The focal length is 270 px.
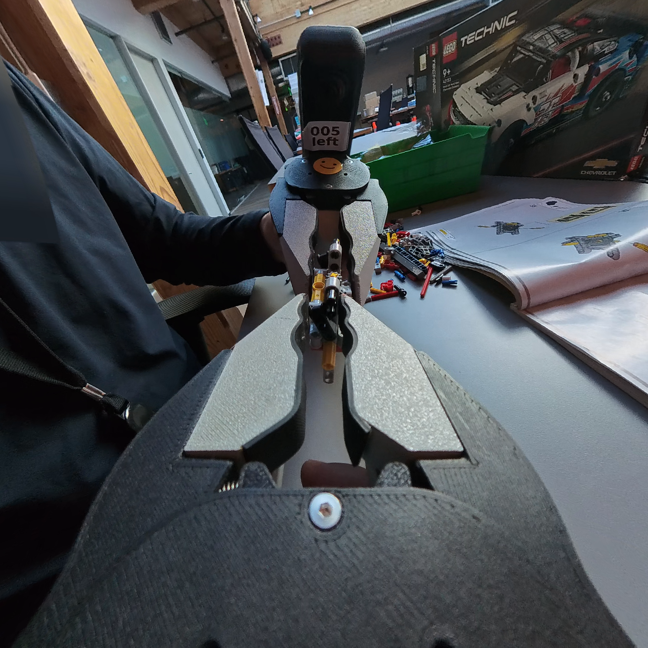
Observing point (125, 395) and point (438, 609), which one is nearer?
point (438, 609)

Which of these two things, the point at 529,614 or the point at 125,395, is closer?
the point at 529,614

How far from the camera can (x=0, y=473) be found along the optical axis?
0.580 feet

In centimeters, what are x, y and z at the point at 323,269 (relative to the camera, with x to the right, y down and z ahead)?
(-0.1, -3.6, 18.0)

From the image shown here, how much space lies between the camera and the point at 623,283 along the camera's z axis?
23.1cm

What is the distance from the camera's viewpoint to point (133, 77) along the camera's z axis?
3.37 m

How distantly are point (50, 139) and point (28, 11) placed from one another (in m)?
0.73

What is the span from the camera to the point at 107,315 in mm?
272

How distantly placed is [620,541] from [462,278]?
243 millimetres

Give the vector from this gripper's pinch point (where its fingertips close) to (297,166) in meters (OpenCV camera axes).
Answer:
(-0.023, -0.124, 0.087)

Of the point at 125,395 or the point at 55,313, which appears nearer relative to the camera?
the point at 55,313

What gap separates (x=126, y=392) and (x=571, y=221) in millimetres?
522

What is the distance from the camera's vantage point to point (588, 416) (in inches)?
6.37

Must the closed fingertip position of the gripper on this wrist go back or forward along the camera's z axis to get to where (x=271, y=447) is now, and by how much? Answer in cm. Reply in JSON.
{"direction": "back", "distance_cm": 8.5}

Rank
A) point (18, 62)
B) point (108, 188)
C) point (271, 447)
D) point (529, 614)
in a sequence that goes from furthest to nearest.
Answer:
point (18, 62) → point (108, 188) → point (271, 447) → point (529, 614)

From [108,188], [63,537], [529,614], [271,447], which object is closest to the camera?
[529,614]

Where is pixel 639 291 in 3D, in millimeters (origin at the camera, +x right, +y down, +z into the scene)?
(255, -27, 220)

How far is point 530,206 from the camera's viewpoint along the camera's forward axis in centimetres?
40.9

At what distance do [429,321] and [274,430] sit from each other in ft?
0.76

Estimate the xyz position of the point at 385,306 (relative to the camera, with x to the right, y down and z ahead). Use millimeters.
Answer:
(69, -20, 307)

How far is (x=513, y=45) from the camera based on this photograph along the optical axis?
0.46 metres

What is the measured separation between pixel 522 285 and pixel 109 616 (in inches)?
11.43

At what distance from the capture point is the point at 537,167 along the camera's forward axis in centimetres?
49.7

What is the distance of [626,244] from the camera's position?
0.23 metres

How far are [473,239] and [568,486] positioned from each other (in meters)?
0.32

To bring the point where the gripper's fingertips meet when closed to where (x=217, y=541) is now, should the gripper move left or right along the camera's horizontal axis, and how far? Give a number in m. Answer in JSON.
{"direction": "left", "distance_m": 0.018}

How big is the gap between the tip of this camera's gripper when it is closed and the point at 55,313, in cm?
23.9
